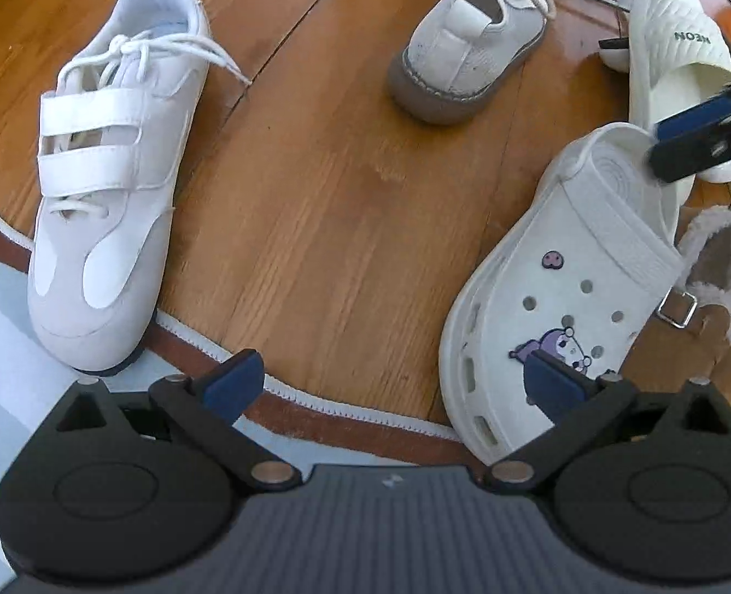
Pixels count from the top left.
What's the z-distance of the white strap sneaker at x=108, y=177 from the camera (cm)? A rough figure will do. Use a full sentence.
The white strap sneaker at x=108, y=177 lies at roughly 17 centimeters from the camera.
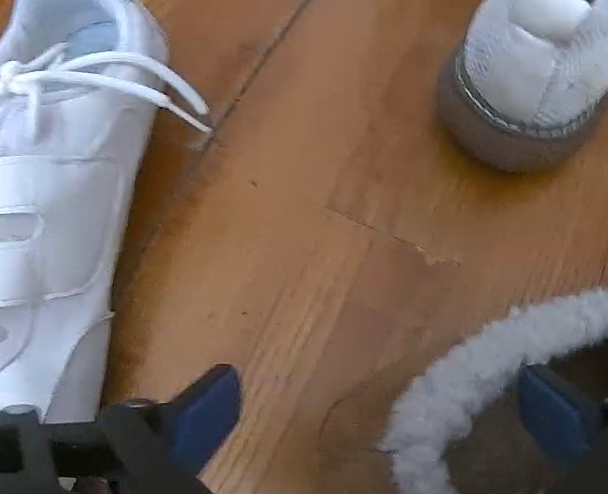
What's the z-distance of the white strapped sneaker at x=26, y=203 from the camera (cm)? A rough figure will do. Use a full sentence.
The white strapped sneaker at x=26, y=203 lies at roughly 18 centimeters from the camera.
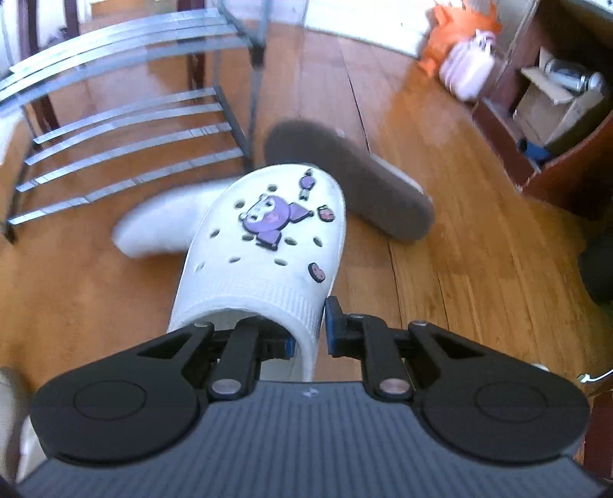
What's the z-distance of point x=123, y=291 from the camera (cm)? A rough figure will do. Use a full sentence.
Point x=123, y=291 lies at roughly 29 centimeters from the camera.
